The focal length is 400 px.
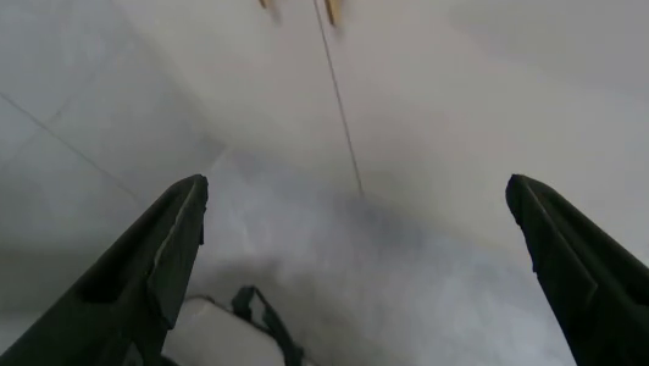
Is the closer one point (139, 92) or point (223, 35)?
point (223, 35)

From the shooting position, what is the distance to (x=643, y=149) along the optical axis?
315mm

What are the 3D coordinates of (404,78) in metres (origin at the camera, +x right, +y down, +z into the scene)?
(0.079, -0.103, 0.395)

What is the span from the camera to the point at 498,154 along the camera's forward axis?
41.4 centimetres

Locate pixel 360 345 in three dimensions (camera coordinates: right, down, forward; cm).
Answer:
(7.1, 31.7, 76.7)

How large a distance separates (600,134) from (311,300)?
0.630m

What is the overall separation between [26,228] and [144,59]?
0.359m

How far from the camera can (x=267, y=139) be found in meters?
0.758

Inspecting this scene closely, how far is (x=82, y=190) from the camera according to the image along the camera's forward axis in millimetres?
750

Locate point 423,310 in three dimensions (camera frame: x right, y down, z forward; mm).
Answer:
(197, 251, 774)

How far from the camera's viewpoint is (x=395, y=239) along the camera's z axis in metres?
0.850

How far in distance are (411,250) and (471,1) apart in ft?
2.013

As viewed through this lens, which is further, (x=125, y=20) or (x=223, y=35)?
(x=125, y=20)

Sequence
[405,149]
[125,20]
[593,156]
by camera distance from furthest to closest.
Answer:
[125,20] > [405,149] > [593,156]

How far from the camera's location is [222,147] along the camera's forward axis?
1.013 metres

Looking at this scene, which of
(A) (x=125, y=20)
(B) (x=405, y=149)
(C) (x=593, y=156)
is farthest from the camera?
(A) (x=125, y=20)

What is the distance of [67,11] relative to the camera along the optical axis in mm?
606

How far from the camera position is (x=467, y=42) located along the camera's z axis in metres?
0.320

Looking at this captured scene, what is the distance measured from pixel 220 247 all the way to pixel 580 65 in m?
0.803

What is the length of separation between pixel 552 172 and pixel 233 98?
0.484 meters

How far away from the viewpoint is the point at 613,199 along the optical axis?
379 mm

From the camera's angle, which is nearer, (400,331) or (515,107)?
(515,107)

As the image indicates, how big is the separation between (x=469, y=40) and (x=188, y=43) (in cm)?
41.4
